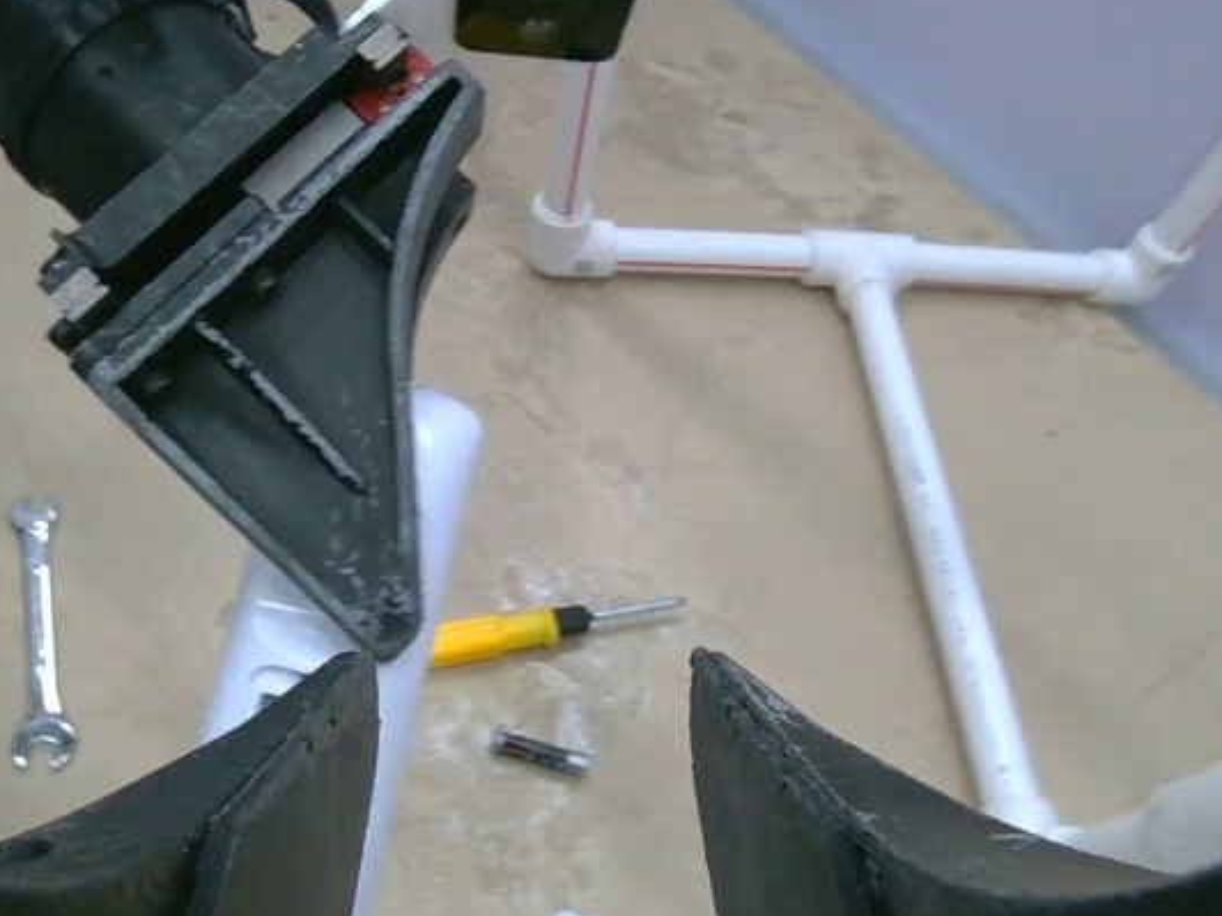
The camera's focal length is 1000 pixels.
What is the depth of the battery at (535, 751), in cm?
43.4
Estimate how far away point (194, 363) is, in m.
0.204
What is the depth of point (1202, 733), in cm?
48.3
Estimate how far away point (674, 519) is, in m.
0.511
